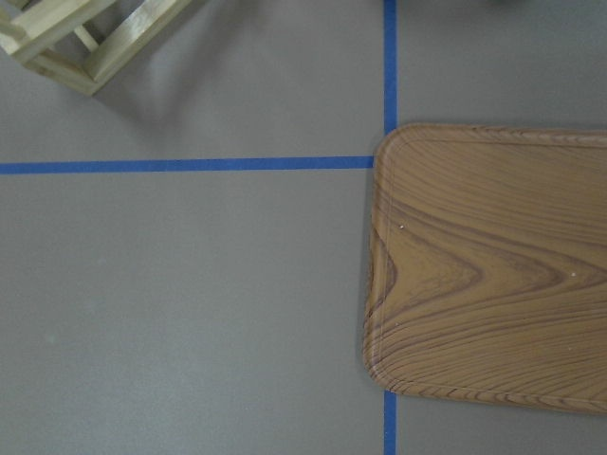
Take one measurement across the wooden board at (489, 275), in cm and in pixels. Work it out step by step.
Actual span ≈ 21.1 cm
Edge pixels: (484, 401), (496, 128)
Span in the image = √((496 - 484)² + (401 - 128)²) = 273 px
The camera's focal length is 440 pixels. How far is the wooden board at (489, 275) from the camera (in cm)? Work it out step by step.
Distance = focal length × actual span / span in the image = 440 × 21.1 / 273 = 34.0 cm
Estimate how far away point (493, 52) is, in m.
0.340
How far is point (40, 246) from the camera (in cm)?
39.3
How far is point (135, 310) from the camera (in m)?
0.385
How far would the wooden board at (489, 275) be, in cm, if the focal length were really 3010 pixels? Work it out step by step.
Distance = focal length × actual span / span in the image = 3010 × 21.1 / 273 = 232.6 cm
